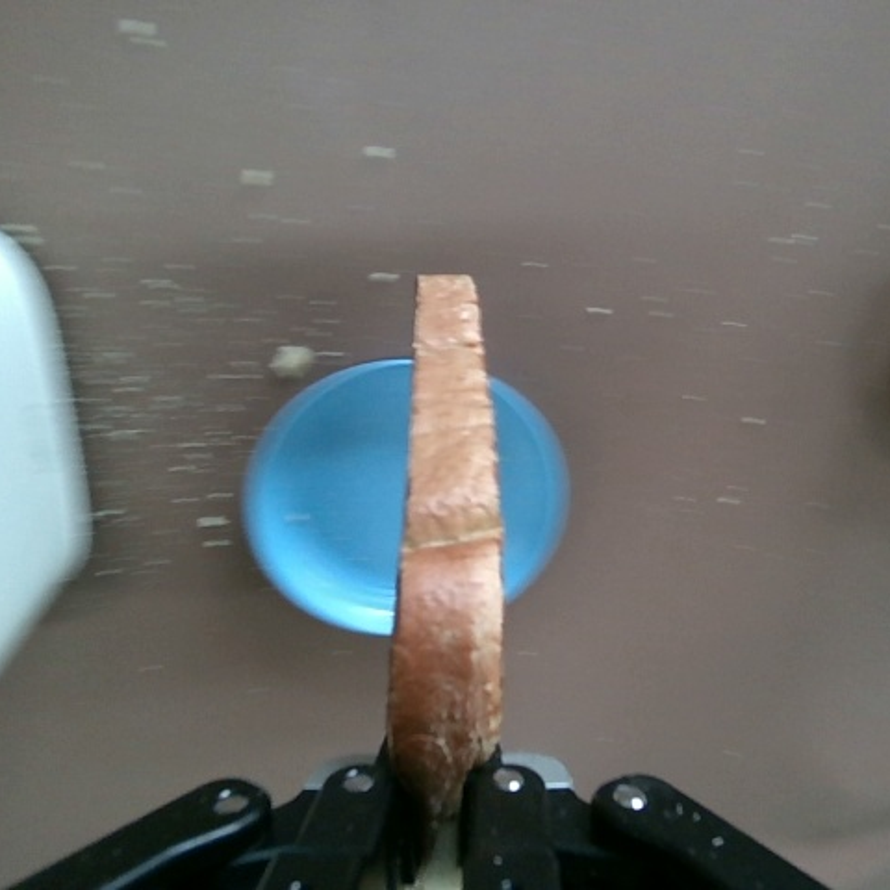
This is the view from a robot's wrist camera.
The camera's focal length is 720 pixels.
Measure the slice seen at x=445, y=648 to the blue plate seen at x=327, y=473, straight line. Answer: 14.4 in
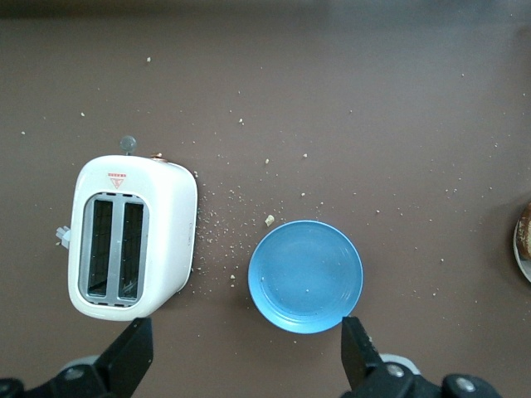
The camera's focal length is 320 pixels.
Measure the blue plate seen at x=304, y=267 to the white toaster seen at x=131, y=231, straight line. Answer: 11.6 in
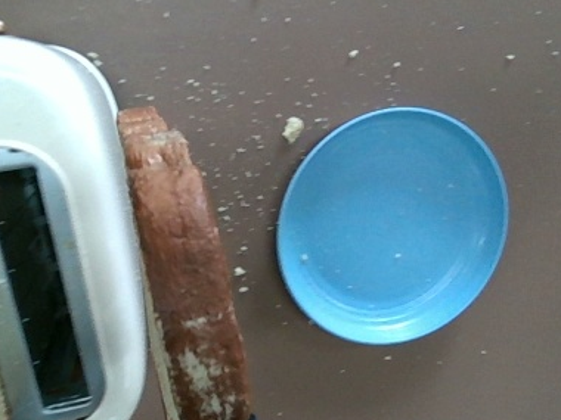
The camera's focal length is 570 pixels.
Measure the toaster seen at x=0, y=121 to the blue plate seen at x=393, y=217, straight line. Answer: 12.7 in
